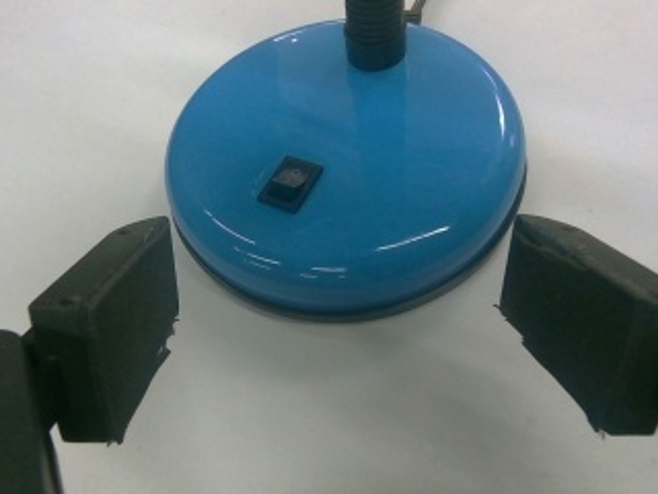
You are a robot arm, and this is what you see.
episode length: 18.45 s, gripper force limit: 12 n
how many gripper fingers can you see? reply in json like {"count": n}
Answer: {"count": 2}
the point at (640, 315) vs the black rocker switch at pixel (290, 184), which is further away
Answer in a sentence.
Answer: The more distant is the black rocker switch at pixel (290, 184).
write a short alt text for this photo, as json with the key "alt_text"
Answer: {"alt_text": "a glossy blue round base with a black stem on a white surface, seen between two dark gripper fingers"}
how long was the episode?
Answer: 18.45 s
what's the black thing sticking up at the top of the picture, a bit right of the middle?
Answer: it's a black ribbed stem, like the flexible neck of a desk lamp.
